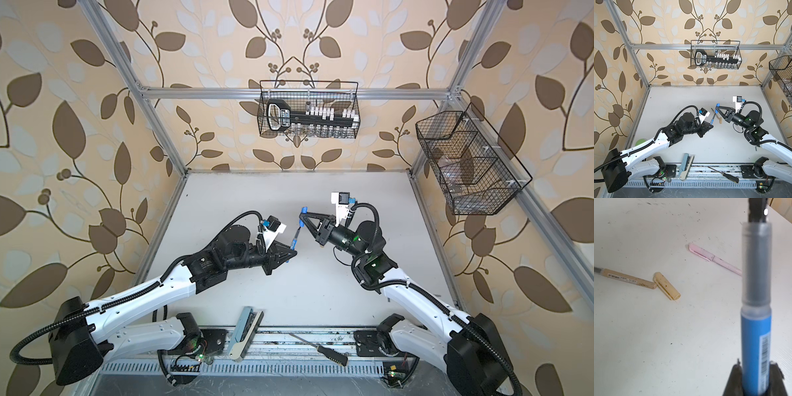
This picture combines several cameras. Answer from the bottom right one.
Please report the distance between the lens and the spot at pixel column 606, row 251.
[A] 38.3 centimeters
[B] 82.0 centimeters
[A] 38.3 centimeters
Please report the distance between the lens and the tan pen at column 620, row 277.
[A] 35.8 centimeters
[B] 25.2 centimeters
[A] 35.8 centimeters
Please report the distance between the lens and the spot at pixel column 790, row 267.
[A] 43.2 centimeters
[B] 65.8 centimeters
[A] 43.2 centimeters
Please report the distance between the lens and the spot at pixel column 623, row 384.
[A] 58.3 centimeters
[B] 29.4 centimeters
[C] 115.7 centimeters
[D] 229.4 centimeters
[B] 29.4 centimeters
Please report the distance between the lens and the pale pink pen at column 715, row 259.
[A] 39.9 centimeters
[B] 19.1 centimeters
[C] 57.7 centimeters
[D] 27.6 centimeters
[A] 39.9 centimeters
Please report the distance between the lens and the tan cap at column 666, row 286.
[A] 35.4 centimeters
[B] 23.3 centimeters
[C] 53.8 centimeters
[A] 35.4 centimeters
